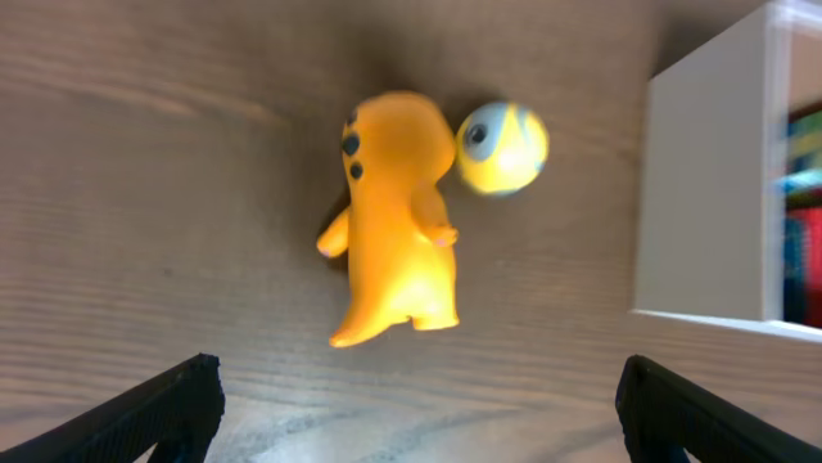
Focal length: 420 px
Still short of the ball after the jaws advance 40 centimetres straight ahead? (Y/N) -> N
Operator question: how far should I jog the arm left/right and up/down to center on the ball? I need it in cm. A rough figure will do. -> right 5, then up 2
